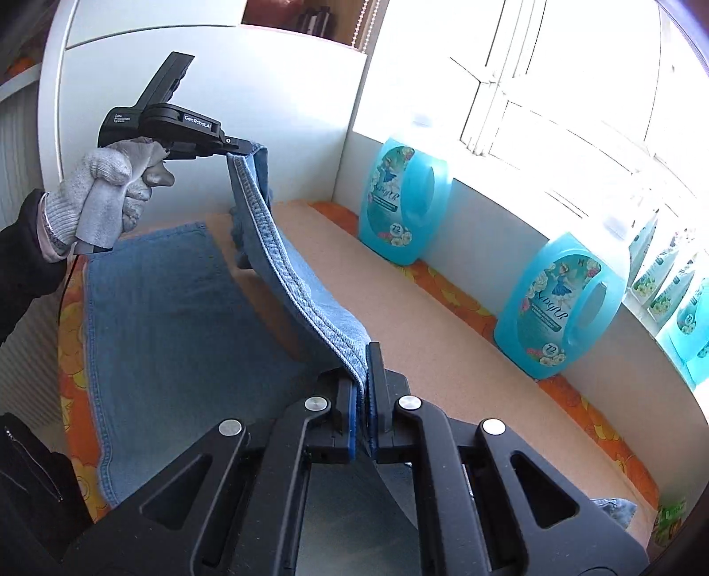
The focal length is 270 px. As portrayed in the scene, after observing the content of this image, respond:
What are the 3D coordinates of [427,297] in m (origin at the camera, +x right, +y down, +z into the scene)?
(0.124, 0.028, 0.465)

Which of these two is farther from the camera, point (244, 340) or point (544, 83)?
point (544, 83)

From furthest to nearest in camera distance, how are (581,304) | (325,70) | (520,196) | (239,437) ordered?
(520,196) > (325,70) > (581,304) > (239,437)

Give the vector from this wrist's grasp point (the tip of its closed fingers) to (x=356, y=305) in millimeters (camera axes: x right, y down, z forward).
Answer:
(0, -2, 278)

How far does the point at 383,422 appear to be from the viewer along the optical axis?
0.234 ft

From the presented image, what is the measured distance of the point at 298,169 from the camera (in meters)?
0.554

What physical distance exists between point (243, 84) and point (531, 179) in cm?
108.4

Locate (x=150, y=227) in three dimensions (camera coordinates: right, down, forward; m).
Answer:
(-0.382, -0.100, 0.397)

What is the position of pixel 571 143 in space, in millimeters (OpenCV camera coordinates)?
(846, -546, 724)

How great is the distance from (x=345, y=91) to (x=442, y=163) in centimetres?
27.8

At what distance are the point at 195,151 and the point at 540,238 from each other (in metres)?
0.500

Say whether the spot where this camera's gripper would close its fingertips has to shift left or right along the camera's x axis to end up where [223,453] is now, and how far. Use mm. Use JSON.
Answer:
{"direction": "left", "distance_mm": 35}

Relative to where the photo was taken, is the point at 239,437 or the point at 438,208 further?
the point at 438,208

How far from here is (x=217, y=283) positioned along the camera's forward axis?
356 millimetres

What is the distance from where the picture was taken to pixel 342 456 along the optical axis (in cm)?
6.5

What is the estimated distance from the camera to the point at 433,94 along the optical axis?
61.6cm

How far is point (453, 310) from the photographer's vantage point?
0.458 metres

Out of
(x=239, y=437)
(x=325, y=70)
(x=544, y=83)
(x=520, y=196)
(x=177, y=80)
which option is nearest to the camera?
(x=239, y=437)

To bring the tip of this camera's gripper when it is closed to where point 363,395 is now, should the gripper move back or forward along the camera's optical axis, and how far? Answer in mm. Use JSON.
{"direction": "back", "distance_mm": 38}

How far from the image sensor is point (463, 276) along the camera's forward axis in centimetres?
49.7

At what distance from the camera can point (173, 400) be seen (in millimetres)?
212

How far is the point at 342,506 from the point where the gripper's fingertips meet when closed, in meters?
0.177

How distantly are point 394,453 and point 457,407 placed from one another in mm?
292

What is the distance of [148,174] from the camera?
0.184 meters

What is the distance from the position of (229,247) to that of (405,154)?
33.7 cm

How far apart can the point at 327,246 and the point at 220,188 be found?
0.789ft

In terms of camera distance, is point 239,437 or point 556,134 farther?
point 556,134
